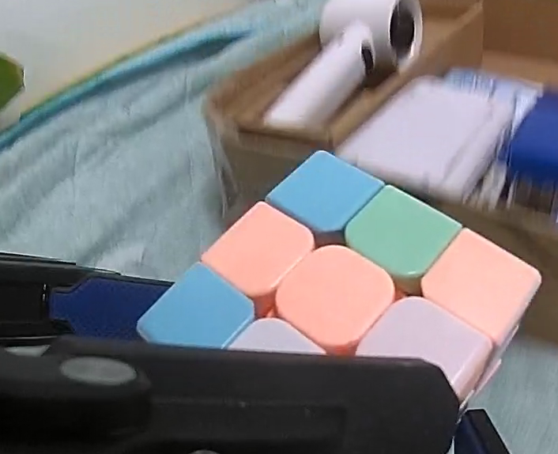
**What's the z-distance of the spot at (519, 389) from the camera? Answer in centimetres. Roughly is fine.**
18 cm

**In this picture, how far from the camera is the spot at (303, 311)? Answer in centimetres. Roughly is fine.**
10 cm

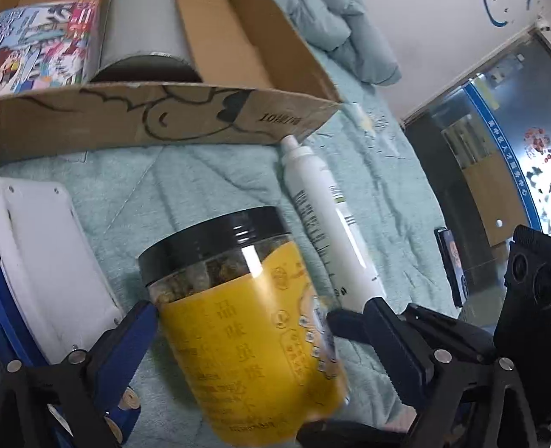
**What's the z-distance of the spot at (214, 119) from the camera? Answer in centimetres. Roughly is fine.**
19 cm

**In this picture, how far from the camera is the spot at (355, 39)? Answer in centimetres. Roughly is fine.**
46 cm

